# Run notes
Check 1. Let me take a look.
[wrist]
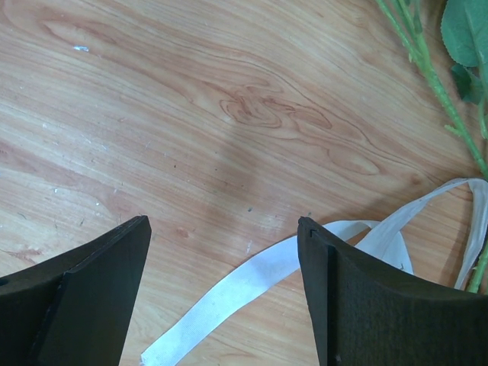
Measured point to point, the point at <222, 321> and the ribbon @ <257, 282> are 1.6 in apart.
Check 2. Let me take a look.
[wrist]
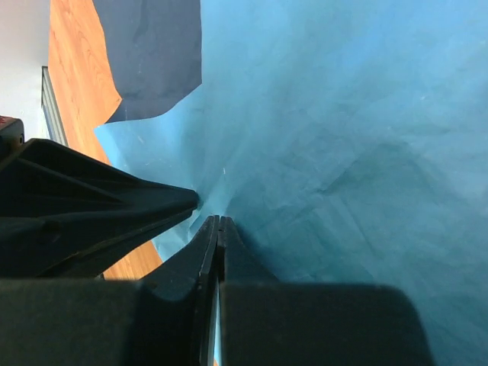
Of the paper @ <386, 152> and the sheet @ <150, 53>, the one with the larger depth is the sheet.
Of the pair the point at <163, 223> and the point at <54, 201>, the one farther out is the point at <163, 223>.
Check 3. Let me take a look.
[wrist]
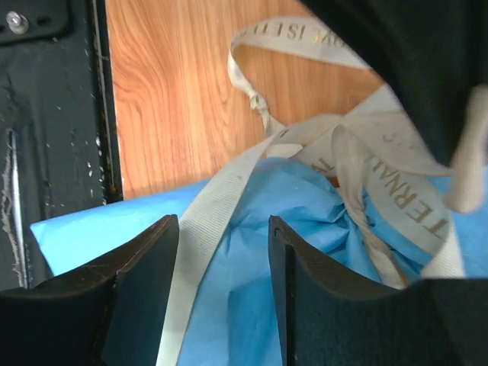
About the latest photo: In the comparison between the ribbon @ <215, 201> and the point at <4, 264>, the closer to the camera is the ribbon @ <215, 201>.
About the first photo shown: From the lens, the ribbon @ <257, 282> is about 9.9 in away.
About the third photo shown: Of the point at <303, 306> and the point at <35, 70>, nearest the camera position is the point at <303, 306>.
